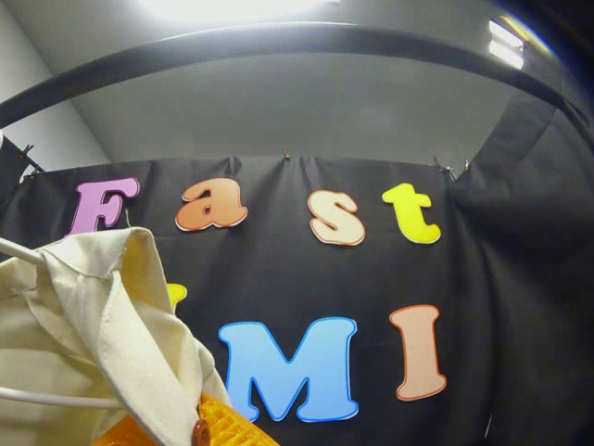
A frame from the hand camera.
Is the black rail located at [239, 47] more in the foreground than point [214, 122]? yes
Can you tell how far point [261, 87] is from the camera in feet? 5.7 feet
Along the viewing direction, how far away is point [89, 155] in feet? 5.8 feet
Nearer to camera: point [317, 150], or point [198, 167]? point [198, 167]
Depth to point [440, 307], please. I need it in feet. 2.5 feet
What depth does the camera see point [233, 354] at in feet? 2.0 feet
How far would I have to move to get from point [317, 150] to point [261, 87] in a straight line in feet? 2.3 feet
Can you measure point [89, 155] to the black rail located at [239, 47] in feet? 7.5 feet
